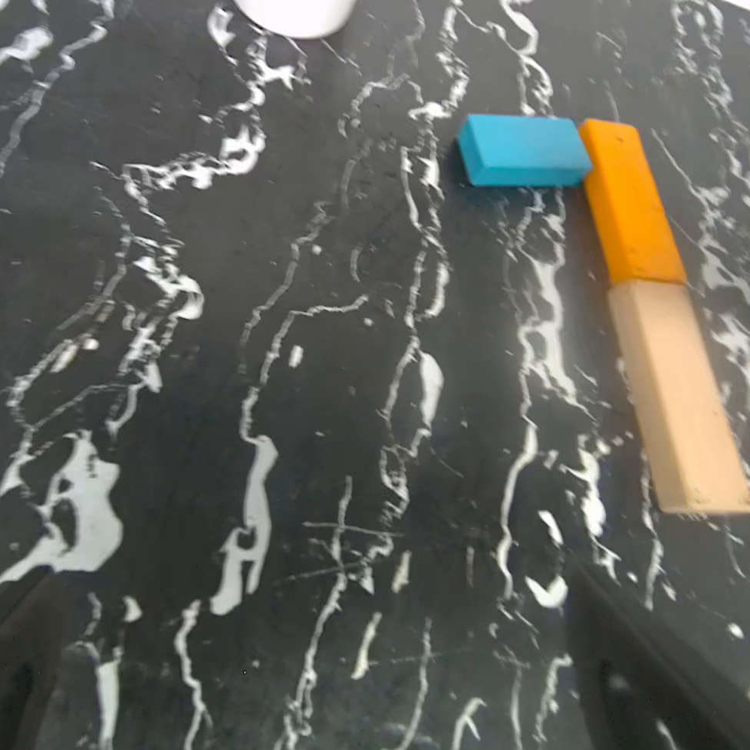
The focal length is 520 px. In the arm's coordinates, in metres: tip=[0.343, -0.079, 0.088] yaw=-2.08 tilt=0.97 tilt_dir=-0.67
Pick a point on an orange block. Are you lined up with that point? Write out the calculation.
Orange block: pixel (641, 252)
Going straight down, the gripper lands at: (260, 591)
Gap right in the picture ≈ 0.167 m
Gap up in the picture ≈ 0.128 m
Picture right, in the arm's axes = (cos(yaw), sin(yaw)) = (cos(-2.08), sin(-2.08)) = (-0.487, -0.873)
Picture up, in the arm's axes = (-sin(yaw), cos(yaw)) = (0.873, -0.487)
Move = gap right × picture right + gap up × picture up = 0.167 × (-0.487, -0.873) + 0.128 × (0.873, -0.487) = (0.030, -0.208) m
Target = tip + move = (0.343, -0.079) + (0.030, -0.208) = (0.373, -0.287) m
Distance to move = √(0.030² + (-0.208)²) = 0.210 m
Lined up (within 0.02 m)? 0.210 ≥ 0.02, so no
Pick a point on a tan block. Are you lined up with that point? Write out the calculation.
Tan block: pixel (697, 473)
Going straight down, the gripper lands at: (260, 591)
Gap right in the picture ≈ 0.161 m
Gap up in the picture ≈ 0.036 m
Picture right, in the arm's axes = (cos(yaw), sin(yaw)) = (cos(-2.08), sin(-2.08)) = (-0.487, -0.873)
Picture up, in the arm's axes = (-sin(yaw), cos(yaw)) = (0.873, -0.487)
Move = gap right × picture right + gap up × picture up = 0.161 × (-0.487, -0.873) + 0.036 × (0.873, -0.487) = (-0.047, -0.158) m
Target = tip + move = (0.343, -0.079) + (-0.047, -0.158) = (0.296, -0.237) m
Distance to move = √((-0.047)² + (-0.158)²) = 0.165 m
Lined up (within 0.02 m)? 0.165 ≥ 0.02, so no
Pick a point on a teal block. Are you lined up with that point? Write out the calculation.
Teal block: pixel (513, 150)
Going straight down, the gripper lands at: (260, 591)
Gap right in the picture ≈ 0.110 m
Gap up in the picture ≈ 0.174 m
Picture right, in the arm's axes = (cos(yaw), sin(yaw)) = (cos(-2.08), sin(-2.08)) = (-0.487, -0.873)
Picture up, in the arm's axes = (-sin(yaw), cos(yaw)) = (0.873, -0.487)
Move = gap right × picture right + gap up × picture up = 0.110 × (-0.487, -0.873) + 0.174 × (0.873, -0.487) = (0.098, -0.181) m
Target = tip + move = (0.343, -0.079) + (0.098, -0.181) = (0.441, -0.260) m
Distance to move = √(0.098² + (-0.181)²) = 0.206 m
Lined up (within 0.02 m)? 0.206 ≥ 0.02, so no
